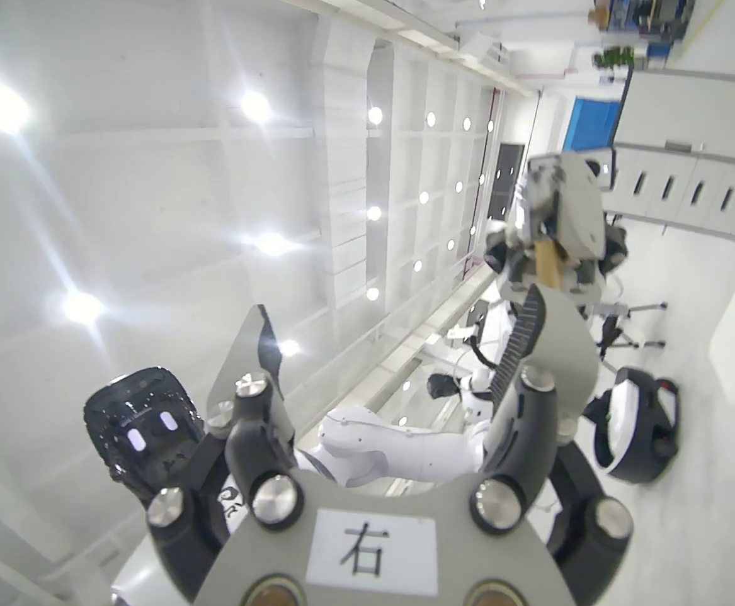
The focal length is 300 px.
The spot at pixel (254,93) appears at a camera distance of 4.15 meters.
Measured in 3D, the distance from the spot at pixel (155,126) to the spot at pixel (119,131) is 0.39 meters.
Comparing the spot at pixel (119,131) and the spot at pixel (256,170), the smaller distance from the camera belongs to the spot at pixel (119,131).
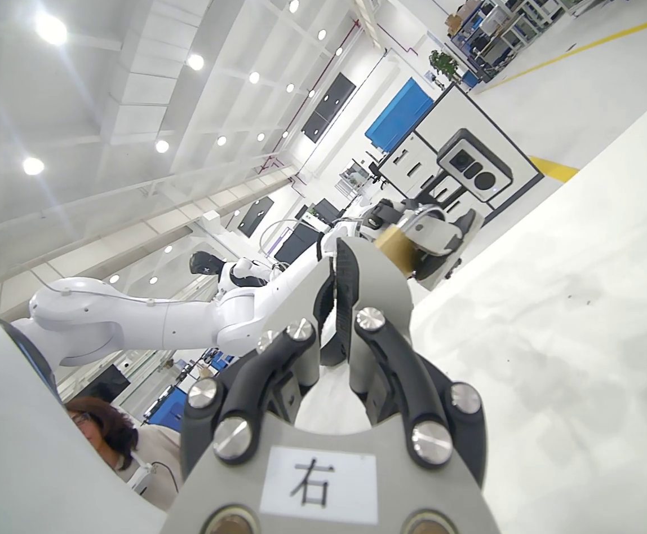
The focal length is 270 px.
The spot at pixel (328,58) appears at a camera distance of 5.65 meters.
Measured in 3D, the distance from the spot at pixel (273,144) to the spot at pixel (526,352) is 6.84 meters.
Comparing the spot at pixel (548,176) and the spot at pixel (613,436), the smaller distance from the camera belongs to the spot at pixel (613,436).
